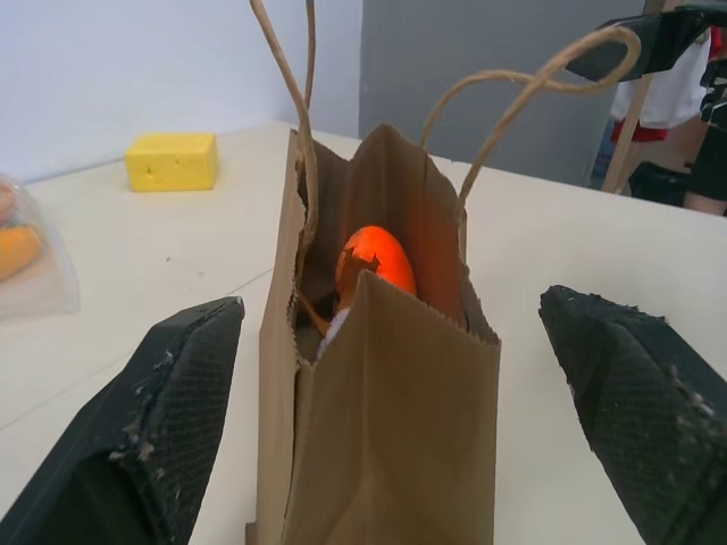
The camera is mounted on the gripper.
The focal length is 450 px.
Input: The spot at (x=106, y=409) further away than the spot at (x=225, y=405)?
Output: no
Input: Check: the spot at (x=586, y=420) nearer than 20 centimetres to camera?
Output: yes
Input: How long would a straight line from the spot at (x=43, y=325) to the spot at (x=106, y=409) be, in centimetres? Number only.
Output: 33.0
